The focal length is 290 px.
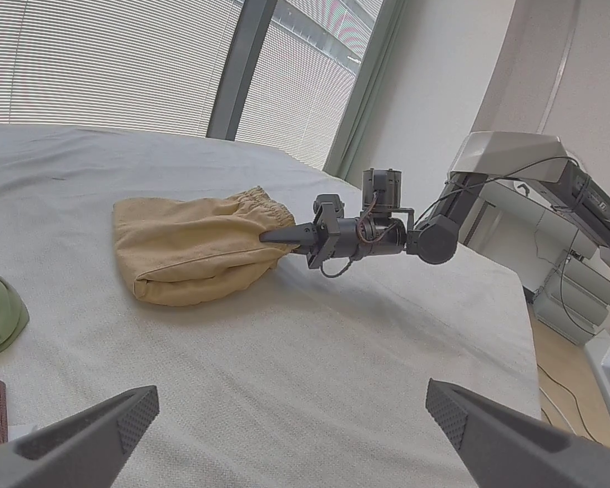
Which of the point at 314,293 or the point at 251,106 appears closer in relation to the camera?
the point at 314,293

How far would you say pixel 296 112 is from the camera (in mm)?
1753

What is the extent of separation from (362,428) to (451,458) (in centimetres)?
10.2

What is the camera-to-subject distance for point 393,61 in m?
1.871

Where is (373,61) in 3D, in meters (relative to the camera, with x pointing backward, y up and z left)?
(-1.821, 1.297, -0.500)

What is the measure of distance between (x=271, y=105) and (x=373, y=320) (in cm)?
153.4

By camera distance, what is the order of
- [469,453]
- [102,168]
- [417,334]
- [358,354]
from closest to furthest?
[469,453], [358,354], [417,334], [102,168]

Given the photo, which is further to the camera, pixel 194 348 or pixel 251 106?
pixel 251 106

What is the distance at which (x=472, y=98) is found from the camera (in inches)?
66.27

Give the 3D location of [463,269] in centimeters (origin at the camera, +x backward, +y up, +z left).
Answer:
(-77.3, -7.3, -45.8)

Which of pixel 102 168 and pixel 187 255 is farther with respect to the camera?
pixel 102 168

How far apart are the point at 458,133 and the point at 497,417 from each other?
2150mm

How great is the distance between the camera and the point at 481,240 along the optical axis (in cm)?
236.8

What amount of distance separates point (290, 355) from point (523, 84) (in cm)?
293.5

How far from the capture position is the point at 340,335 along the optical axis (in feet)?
1.153

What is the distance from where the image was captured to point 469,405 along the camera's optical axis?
0.242 ft

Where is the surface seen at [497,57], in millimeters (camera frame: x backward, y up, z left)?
(-1527, 1250, -1315)

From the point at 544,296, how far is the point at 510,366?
2219mm

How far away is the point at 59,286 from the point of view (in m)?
0.238

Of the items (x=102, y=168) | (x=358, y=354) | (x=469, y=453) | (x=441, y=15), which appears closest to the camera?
(x=469, y=453)

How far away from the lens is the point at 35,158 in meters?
0.455

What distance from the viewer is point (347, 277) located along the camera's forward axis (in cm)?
49.2

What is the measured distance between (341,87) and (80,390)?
7.126 ft
